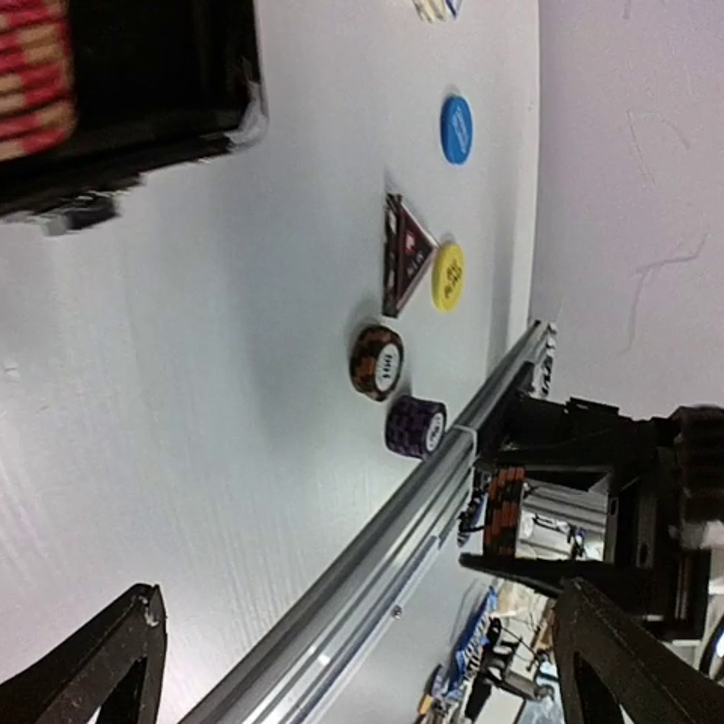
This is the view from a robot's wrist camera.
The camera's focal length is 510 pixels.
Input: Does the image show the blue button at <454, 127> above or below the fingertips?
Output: Above.
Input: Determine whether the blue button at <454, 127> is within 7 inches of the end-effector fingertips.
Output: No.
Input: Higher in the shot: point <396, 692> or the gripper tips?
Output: The gripper tips.
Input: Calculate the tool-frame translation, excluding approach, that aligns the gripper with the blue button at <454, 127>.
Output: Right by 2.5 inches, up by 3.5 inches.
